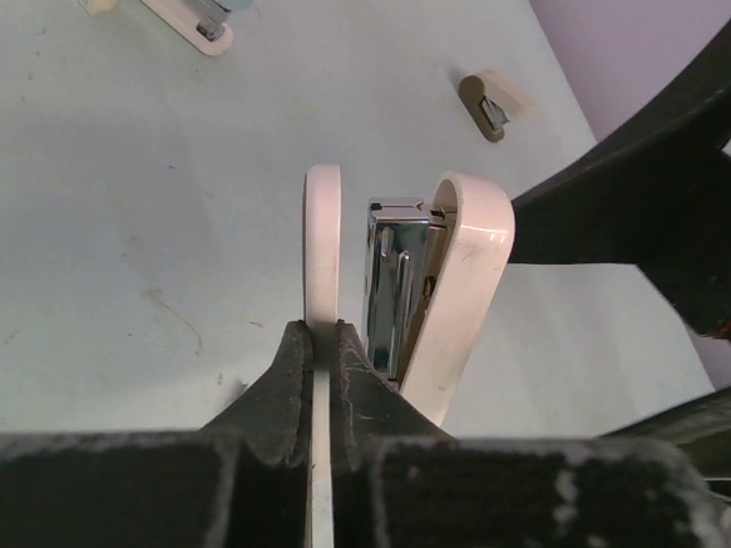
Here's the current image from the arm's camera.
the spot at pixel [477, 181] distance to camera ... 13.7cm.
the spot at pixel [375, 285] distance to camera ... 14.0cm.
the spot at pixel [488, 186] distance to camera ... 13.7cm.
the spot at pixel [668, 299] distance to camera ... 20.3cm.
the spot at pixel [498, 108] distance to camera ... 51.1cm.
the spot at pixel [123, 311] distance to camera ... 24.3cm.
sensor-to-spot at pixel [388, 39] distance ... 47.5cm.
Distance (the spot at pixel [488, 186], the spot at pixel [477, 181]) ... 0.3cm.
